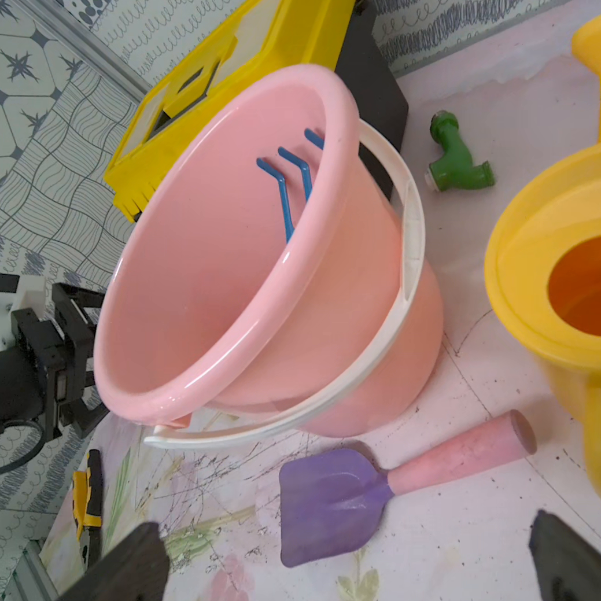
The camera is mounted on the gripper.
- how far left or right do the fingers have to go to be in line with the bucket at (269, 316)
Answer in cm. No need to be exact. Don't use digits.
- Three centimetres left
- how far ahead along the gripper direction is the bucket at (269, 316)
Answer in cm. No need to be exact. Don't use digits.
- Eight centimetres
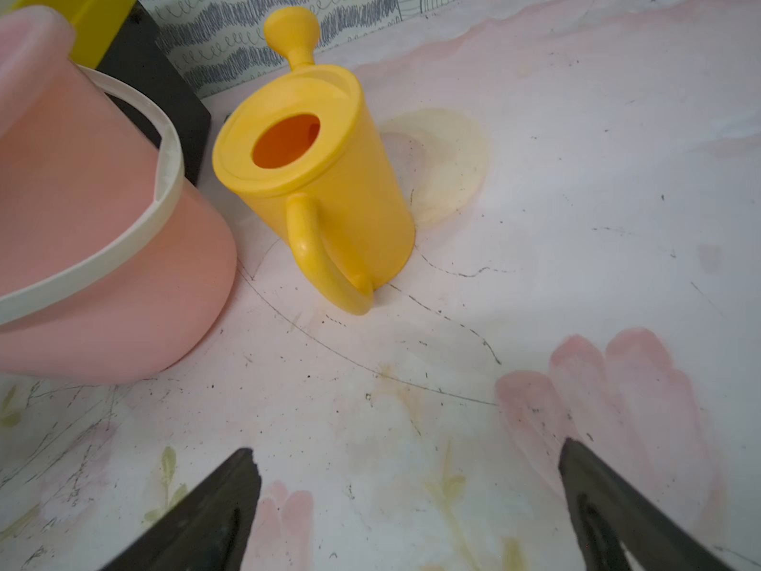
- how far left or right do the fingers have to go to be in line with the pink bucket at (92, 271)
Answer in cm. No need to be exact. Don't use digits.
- Seventeen centimetres left
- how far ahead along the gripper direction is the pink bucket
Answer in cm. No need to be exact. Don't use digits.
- Nine centimetres
